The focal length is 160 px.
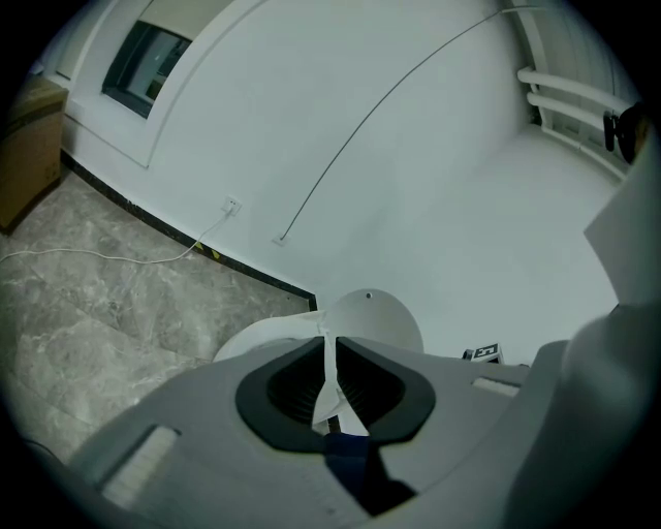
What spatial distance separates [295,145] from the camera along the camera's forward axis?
620 mm

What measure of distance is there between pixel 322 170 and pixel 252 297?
3.033ft

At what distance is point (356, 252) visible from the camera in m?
1.185

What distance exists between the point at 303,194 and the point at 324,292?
0.856 m

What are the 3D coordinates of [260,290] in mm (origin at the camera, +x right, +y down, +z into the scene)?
(-533, 213, 1111)

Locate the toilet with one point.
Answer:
(352,327)

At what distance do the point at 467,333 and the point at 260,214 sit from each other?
49.93 inches

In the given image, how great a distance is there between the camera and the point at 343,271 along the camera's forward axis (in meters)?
1.302

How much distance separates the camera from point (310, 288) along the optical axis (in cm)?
137.2

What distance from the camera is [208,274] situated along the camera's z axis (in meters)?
0.840

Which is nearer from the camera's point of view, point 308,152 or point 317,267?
point 308,152

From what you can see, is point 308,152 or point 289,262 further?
point 289,262

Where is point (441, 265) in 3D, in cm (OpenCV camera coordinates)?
(66.4, 1.4, 82.7)

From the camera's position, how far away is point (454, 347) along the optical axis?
1.965 feet

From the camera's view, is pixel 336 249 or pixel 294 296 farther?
pixel 294 296

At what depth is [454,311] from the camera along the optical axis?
2.219 ft

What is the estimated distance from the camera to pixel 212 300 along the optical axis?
2.536 ft

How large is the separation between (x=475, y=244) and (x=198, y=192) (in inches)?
62.20
